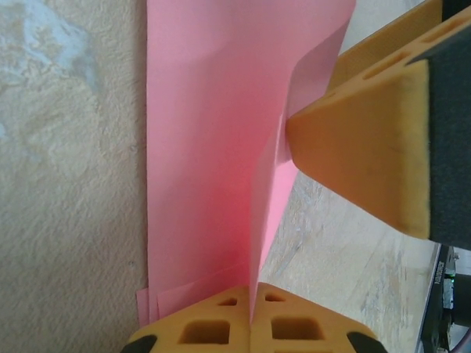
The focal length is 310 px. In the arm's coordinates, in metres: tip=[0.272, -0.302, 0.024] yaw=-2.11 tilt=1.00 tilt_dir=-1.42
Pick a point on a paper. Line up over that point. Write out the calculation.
Paper: pixel (235, 66)
Where the gripper would land: (226, 292)
Error right in the picture ≈ -0.003 m
Error up in the picture ≈ 0.076 m
Picture right, in the arm's axes = (cos(yaw), sin(yaw)) = (cos(-2.11), sin(-2.11)) = (-0.513, -0.858)
Picture up, in the arm's axes = (-sin(yaw), cos(yaw)) = (0.858, -0.513)
Move = error right * picture right + error up * picture up = -0.003 * (-0.513, -0.858) + 0.076 * (0.858, -0.513) = (0.067, -0.036) m
Target = tip + move = (0.272, -0.302) + (0.067, -0.036) = (0.339, -0.338) m
Length of the move = sqrt(0.067^2 + (-0.036)^2) = 0.076 m
Lined up before moving (within 0.02 m)? 0.076 >= 0.02, so no
